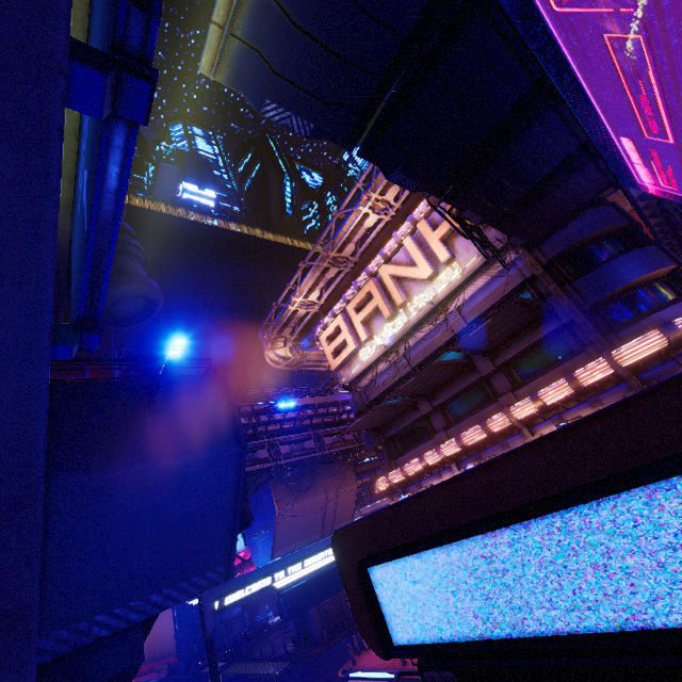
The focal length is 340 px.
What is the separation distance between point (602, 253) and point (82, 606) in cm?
2410

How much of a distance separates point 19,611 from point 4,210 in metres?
7.90

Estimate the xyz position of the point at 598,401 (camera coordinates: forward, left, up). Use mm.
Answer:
(15539, -11727, -2744)

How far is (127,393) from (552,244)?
19.7 m

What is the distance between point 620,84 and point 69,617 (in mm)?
18455

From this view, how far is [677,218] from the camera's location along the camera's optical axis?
1720 centimetres

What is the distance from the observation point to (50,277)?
203 inches

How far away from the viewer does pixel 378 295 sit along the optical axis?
23.9m

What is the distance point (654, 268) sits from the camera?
50.4ft

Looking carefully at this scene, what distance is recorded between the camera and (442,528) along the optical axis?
212 centimetres

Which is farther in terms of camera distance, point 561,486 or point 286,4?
point 286,4

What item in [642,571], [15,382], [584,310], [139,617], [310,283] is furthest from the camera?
[310,283]

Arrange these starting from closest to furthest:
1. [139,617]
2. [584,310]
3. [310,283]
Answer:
[139,617] < [584,310] < [310,283]

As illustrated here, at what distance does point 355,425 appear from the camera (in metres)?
22.5

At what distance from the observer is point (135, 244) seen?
44.5 feet

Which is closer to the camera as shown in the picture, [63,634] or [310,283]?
[63,634]

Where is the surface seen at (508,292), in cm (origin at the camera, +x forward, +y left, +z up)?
(1889, -930, 269)

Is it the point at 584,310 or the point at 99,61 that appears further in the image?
the point at 584,310

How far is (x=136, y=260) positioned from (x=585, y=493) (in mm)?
15750

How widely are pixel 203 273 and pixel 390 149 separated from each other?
3066 inches

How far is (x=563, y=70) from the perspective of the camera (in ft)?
26.8

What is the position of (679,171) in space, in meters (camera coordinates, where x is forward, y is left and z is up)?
(10.30, -10.22, 5.13)

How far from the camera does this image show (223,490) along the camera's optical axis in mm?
10992
